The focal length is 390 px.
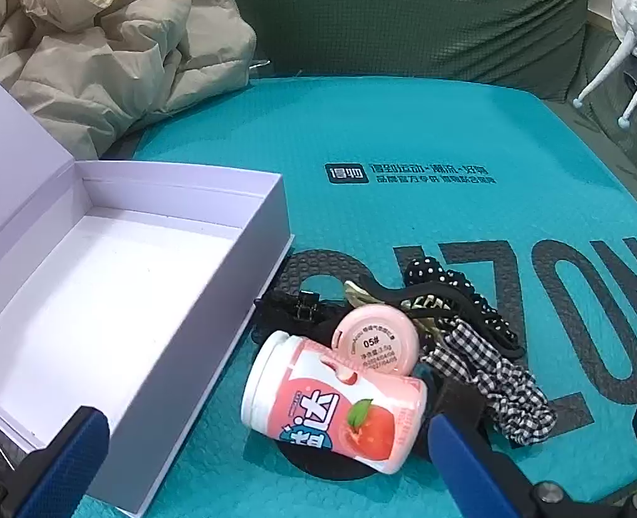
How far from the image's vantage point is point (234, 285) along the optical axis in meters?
0.218

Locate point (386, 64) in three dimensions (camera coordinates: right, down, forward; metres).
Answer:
(0.130, -0.350, 0.625)

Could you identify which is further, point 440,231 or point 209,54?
point 209,54

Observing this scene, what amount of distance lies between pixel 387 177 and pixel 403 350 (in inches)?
8.70

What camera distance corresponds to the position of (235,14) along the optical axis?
510mm

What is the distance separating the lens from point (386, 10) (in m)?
0.560

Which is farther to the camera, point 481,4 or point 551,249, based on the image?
point 481,4

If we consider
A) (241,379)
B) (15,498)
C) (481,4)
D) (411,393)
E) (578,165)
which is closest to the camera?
(15,498)

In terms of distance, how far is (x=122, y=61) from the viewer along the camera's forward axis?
371 mm

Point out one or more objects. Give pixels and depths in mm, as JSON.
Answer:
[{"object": "polka-dot hair clip", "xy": [465, 294], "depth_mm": 222}, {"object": "pink peach-print bottle", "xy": [333, 401], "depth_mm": 164}, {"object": "round pink compact", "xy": [375, 342], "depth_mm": 207}, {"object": "open pale lilac box", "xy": [108, 294], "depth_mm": 261}, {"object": "black-and-white checked scrunchie", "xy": [496, 382], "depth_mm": 194}, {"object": "teal bubble mailer", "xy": [408, 219], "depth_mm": 334}]

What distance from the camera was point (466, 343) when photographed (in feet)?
0.653

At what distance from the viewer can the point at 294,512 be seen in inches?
6.49

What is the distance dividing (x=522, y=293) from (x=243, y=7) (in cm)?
57.6

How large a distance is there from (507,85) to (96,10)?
738mm

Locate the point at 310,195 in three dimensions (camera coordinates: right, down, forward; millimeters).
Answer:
(-6, -58, 354)

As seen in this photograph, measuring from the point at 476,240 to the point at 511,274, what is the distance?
0.044 meters

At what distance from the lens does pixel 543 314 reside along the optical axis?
0.262 metres

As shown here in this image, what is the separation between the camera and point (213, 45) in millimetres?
485
